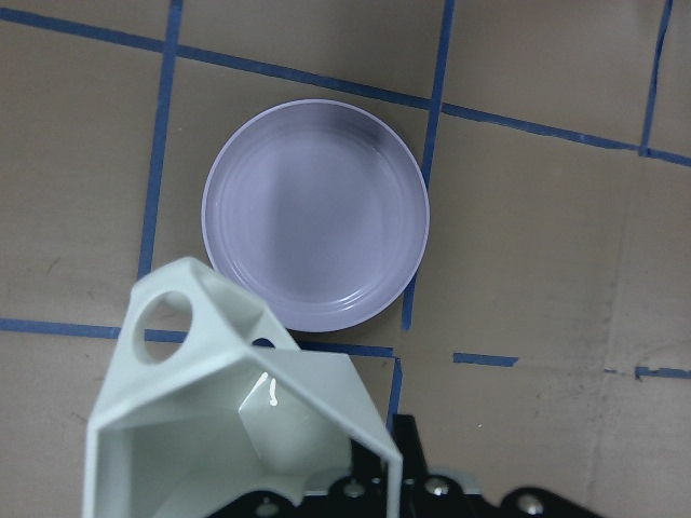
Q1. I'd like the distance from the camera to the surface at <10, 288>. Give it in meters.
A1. 0.398 m.

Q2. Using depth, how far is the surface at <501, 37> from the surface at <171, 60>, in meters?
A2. Looks like 0.308 m.

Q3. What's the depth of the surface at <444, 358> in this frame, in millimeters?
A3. 499 mm.

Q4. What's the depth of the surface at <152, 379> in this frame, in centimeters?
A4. 13.9 cm or so.

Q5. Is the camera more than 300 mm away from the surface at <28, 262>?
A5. yep

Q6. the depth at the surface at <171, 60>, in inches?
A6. 16.2 in.

